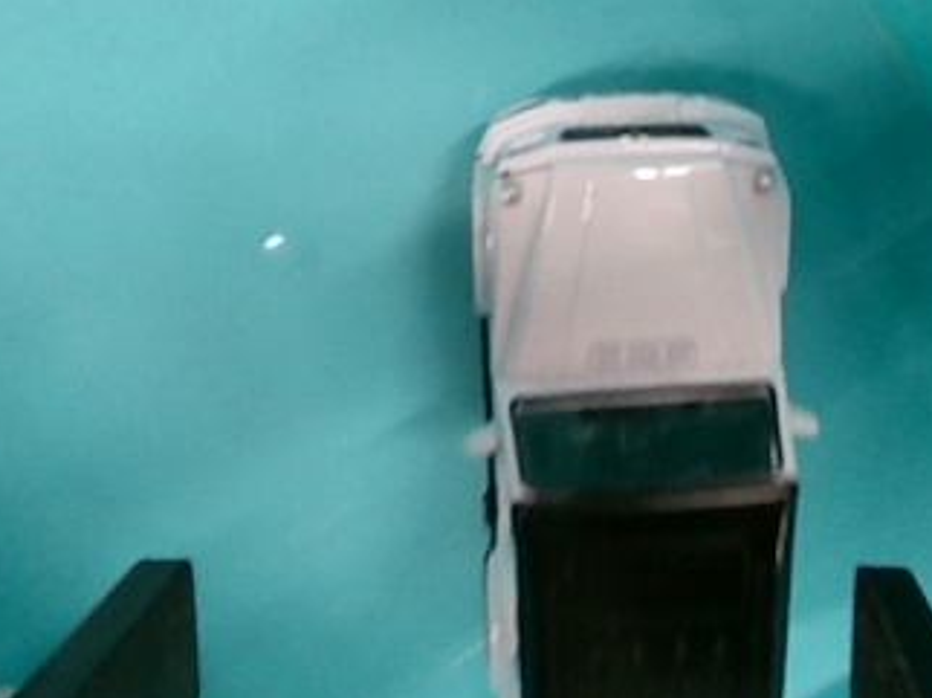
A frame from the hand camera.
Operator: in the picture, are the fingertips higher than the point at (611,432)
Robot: No
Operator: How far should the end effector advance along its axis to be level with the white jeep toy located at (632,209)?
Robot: 1.7 centimetres
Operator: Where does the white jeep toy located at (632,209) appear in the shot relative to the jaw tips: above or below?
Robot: Above
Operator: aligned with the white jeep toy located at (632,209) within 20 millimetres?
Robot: No
